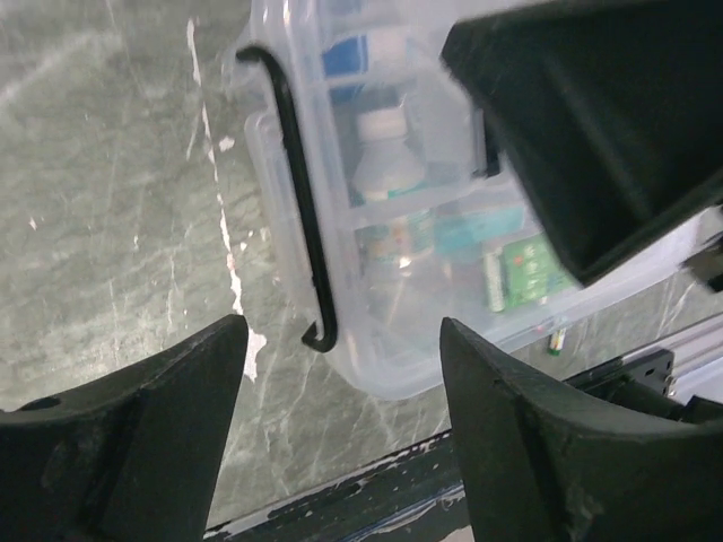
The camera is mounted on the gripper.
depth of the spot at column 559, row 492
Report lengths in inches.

2.4 in

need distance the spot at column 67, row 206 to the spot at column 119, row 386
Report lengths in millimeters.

183 mm

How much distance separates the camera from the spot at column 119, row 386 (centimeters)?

8.5 cm

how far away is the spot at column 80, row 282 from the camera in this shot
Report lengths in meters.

0.235 m

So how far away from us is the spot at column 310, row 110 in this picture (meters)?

0.140 m

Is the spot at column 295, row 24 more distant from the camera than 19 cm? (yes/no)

no

